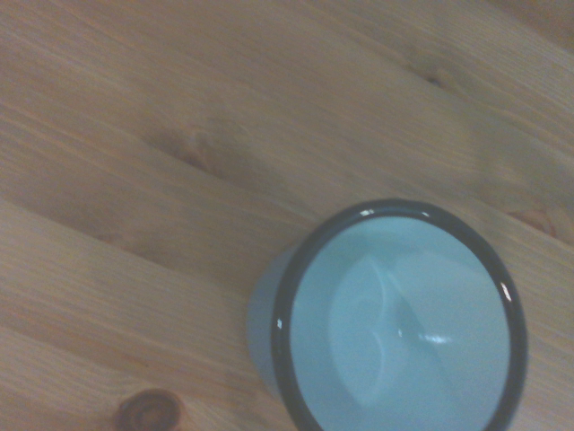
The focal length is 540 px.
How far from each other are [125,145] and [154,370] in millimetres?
99

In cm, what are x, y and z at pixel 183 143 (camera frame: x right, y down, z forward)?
(-4.6, -3.6, 24.9)

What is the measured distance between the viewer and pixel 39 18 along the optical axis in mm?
241

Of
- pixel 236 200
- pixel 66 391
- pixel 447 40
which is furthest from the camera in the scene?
pixel 447 40

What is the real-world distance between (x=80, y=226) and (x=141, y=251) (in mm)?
27

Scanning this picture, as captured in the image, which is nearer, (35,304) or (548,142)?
(35,304)

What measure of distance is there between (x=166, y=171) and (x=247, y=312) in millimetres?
73

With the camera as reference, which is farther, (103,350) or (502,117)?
(502,117)

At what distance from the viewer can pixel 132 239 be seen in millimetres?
238

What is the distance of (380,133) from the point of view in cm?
27.2

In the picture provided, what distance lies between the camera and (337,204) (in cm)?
26.2

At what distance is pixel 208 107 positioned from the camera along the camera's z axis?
253 mm

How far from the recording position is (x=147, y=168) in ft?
0.798

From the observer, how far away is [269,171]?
25.6 cm

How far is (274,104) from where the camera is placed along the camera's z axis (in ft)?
0.857

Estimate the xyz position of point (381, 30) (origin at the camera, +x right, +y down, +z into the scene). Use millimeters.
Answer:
(50, -98, 280)

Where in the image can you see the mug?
[395,323]

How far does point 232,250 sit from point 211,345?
43 millimetres
